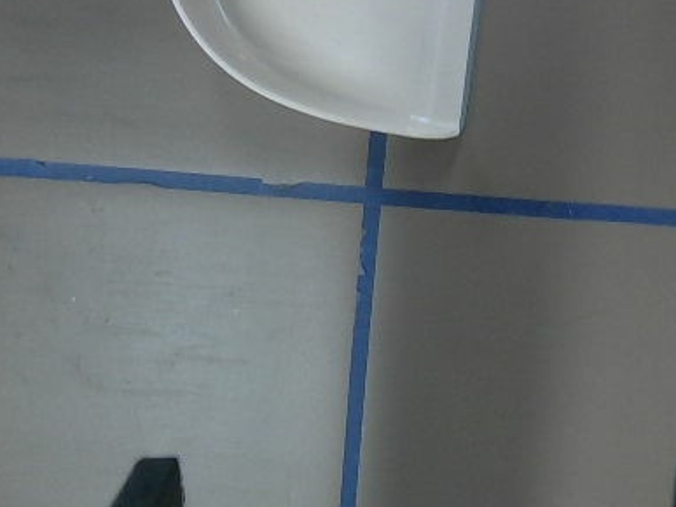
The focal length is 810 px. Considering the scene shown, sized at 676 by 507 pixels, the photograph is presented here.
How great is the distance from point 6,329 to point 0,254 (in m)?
0.043

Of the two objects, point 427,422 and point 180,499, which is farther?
point 427,422

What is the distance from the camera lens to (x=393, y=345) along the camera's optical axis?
18.43 inches

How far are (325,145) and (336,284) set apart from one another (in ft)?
0.261

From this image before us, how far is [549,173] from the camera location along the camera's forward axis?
0.460m

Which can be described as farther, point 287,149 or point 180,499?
point 287,149

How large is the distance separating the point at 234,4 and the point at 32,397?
0.827 ft

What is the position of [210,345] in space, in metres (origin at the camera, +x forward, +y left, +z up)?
(0.472, 0.074, -0.054)

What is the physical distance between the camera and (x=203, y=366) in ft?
1.550

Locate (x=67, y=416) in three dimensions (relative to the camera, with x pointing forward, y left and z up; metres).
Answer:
(0.472, 0.158, -0.096)

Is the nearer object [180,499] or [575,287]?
[180,499]

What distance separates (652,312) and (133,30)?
335 mm

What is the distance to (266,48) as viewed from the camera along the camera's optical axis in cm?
45.3

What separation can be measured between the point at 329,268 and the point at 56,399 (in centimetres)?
17.6

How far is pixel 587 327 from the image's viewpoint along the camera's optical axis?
467mm

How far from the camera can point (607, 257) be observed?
1.522ft

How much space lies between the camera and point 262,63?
1.487ft

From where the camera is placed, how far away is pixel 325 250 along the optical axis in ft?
1.543

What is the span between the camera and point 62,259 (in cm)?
46.4

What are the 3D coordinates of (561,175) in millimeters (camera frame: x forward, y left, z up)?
(460, -128, 44)

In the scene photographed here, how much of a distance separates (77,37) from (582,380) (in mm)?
346
